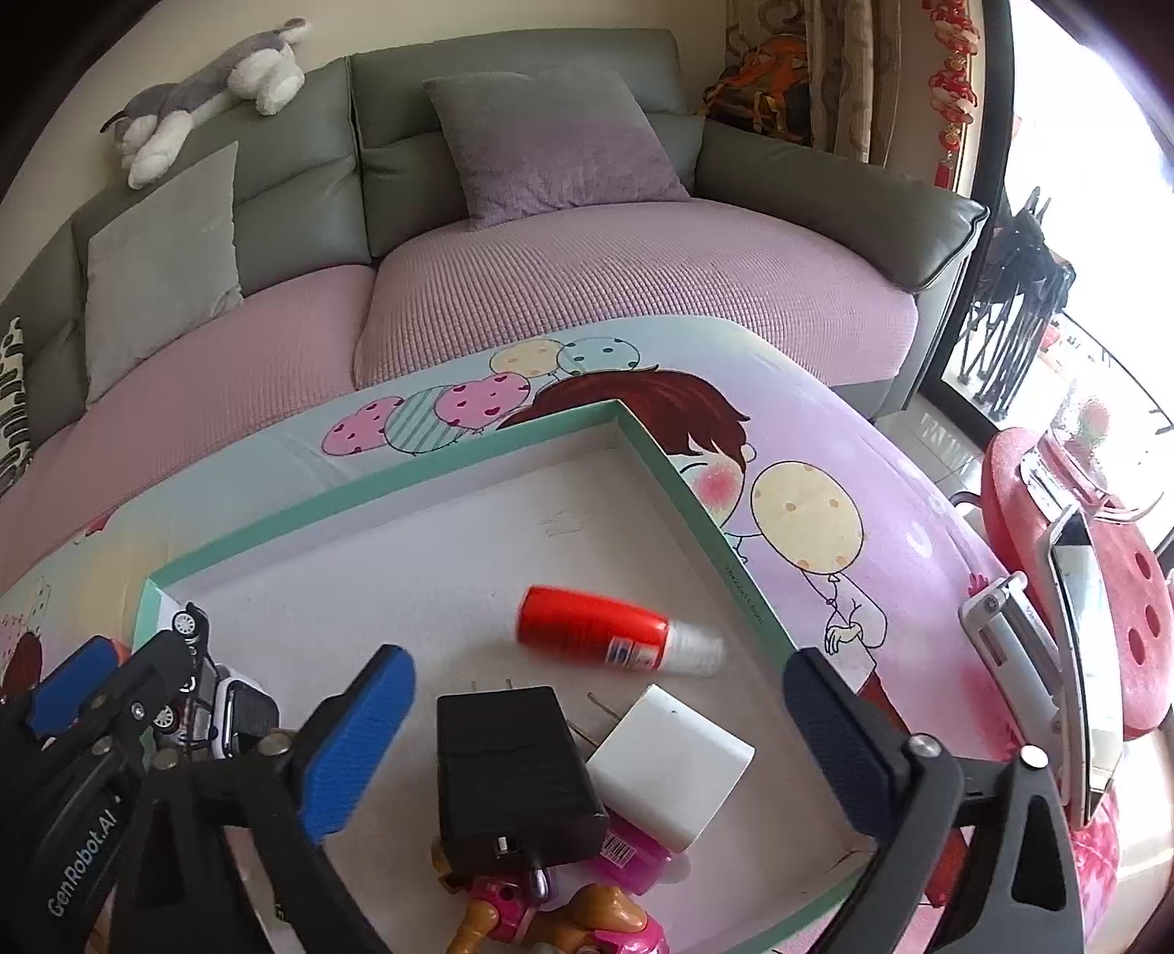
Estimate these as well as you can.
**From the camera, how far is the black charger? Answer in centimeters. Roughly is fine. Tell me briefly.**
The camera is 10 cm from the black charger.

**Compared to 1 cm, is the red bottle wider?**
Yep

